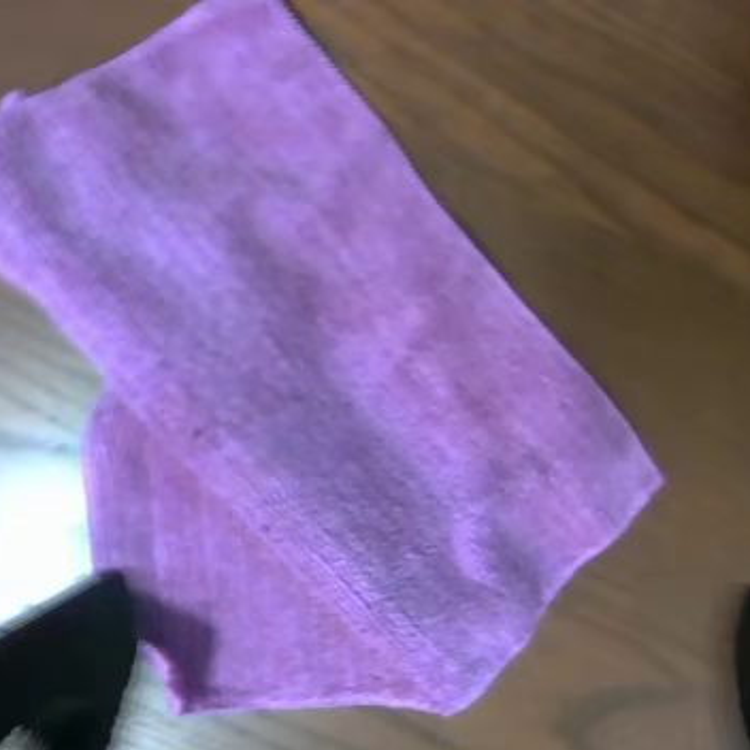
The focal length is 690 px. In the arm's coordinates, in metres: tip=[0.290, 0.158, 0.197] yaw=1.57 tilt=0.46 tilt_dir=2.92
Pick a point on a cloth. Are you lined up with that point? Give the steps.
Cloth: at (367, 465)
Going straight down, the gripper lands at: (381, 468)
Offset right in the image ≈ -0.006 m
Offset up in the image ≈ 0.001 m
Image right, in the arm's axes = (cos(yaw), sin(yaw)) = (cos(1.57), sin(1.57)) = (0.001, 1.000)
Image up, in the arm's axes = (-sin(yaw), cos(yaw)) = (-1.000, 0.001)
Move = offset right * image right + offset up * image up = -0.006 * (0.001, 1.000) + 0.001 * (-1.000, 0.001) = (-0.001, -0.006) m
Goal = tip + move = (0.290, 0.158) + (-0.001, -0.006) = (0.289, 0.152) m
Distance to move = sqrt((-0.001)^2 + (-0.006)^2) = 0.006 m
Lined up (within 0.02 m)? 0.006 < 0.02, so yes
